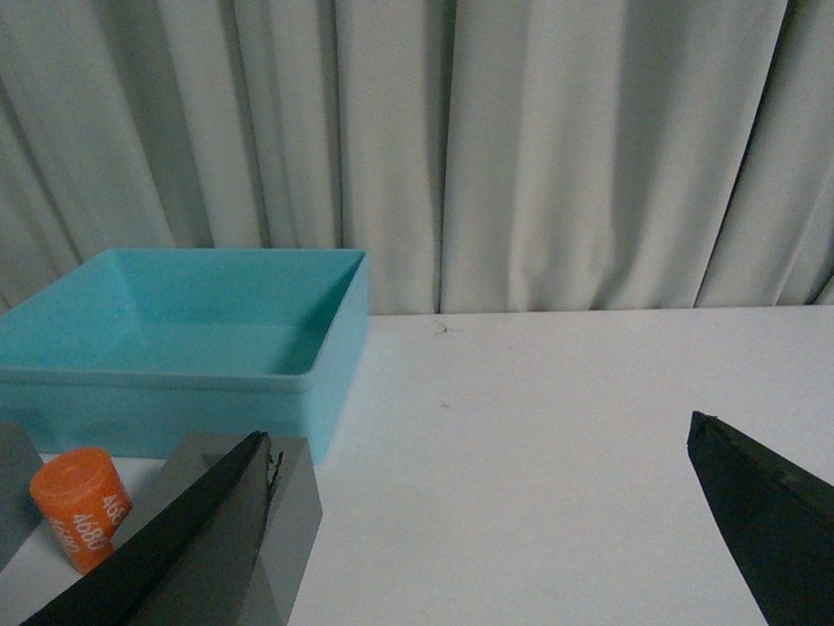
### What left/right and up/down correction puts the rectangular-recess cube dead ahead of the jaws? (Unit: cm)
8.7 left, 20.9 down

### Should you shift left or right to be lined up with the cylinder?
left

### Relative to the claw's center line in the wrist camera, how far up or down is the cylinder? (Unit: cm)
19.4 down

### What's the depth to the rectangular-recess cube? (Unit: cm) Digits only.
33.6

### Quick check: fingertips to the cylinder, along the approach axis, how far? (Unit: cm) Digits only.
14.4

